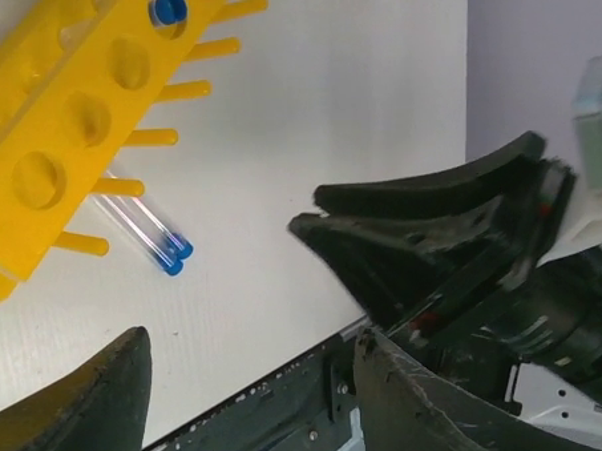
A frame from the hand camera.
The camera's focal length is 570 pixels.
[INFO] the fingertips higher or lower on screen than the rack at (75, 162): lower
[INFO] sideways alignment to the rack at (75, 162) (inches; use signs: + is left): 3
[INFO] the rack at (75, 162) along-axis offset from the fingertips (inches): 4
